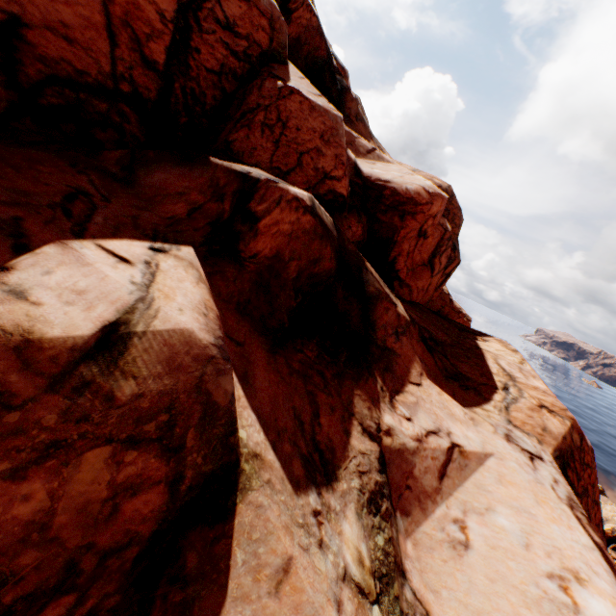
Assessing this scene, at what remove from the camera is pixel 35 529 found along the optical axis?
3168mm

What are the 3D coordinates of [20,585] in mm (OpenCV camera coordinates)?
(-2882, 2786, 3090)

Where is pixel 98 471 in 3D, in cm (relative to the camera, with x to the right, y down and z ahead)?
(-237, 185, 349)

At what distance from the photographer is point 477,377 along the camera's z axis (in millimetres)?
12391

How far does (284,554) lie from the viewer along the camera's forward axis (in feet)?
14.0

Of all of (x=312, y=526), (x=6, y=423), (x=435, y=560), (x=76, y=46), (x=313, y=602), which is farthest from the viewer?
(x=76, y=46)

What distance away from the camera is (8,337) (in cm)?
322

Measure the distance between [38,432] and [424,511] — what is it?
26.1 feet

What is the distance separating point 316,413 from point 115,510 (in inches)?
167

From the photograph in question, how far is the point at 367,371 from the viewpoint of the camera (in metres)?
8.96

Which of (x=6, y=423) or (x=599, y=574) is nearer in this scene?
(x=6, y=423)

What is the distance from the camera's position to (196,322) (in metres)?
4.80

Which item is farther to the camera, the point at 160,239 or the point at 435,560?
the point at 435,560

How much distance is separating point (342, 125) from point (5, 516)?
1356 cm

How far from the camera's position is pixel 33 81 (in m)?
8.66

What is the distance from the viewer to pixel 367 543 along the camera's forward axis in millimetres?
5750

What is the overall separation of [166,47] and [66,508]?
13107 millimetres

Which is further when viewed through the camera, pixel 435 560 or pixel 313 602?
pixel 435 560

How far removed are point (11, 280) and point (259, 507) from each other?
4.38m

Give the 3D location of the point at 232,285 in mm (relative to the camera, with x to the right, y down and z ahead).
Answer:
(-1871, -560, 7629)

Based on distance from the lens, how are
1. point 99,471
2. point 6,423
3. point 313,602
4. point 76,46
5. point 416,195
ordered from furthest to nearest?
point 416,195, point 76,46, point 313,602, point 99,471, point 6,423

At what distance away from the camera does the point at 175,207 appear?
7.37 m

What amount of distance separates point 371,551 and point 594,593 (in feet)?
17.2
